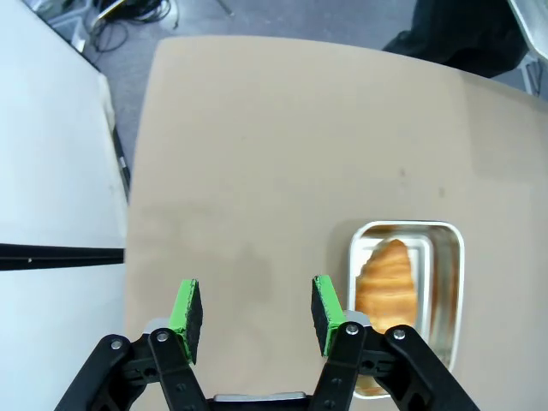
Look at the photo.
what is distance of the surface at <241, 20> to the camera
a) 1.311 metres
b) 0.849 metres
a
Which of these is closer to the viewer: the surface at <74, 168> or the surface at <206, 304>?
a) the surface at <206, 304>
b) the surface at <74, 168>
a
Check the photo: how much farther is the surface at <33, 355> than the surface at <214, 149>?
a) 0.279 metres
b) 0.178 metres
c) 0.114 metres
b
